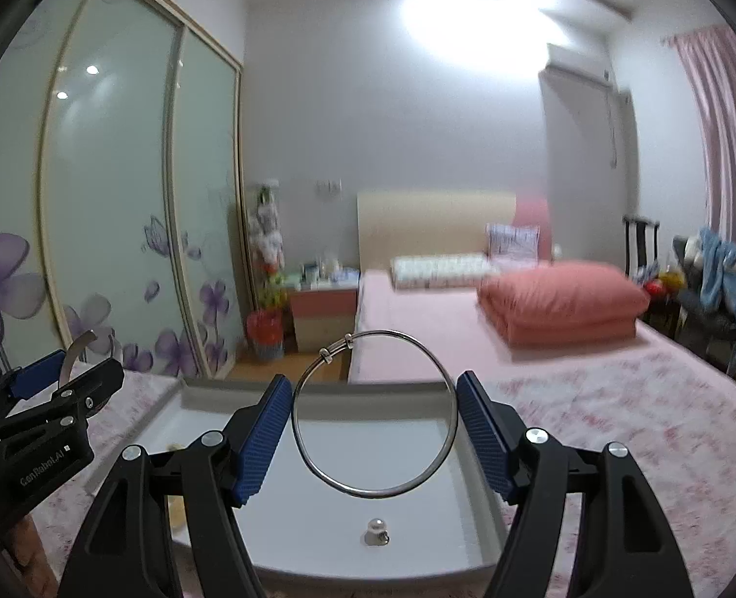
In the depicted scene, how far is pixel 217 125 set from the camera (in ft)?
5.251

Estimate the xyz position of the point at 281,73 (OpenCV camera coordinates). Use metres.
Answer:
(-0.682, -1.747, 1.771)

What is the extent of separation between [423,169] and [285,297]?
1327 millimetres

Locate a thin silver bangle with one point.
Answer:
(400,491)

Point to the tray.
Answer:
(488,514)

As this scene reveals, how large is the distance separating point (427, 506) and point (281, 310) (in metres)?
1.966

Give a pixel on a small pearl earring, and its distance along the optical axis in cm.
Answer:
(375, 533), 15.8 cm

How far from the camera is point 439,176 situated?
1988mm

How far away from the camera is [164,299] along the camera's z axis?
4.040ft

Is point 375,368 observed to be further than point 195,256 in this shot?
No

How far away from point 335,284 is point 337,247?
1.205 ft

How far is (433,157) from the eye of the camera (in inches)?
76.78

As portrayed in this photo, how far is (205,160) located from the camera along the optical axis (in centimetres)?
151.0

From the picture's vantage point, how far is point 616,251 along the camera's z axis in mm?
2050

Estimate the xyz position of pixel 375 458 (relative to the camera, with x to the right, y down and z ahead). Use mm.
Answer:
(6, 139, 238)

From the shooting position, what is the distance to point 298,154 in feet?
6.456

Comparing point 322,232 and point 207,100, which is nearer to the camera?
point 207,100

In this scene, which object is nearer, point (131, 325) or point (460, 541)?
point (460, 541)

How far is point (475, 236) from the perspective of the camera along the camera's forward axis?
6.614 feet

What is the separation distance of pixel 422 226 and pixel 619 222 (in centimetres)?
196.0

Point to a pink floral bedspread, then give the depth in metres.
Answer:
(619, 422), 0.216 metres
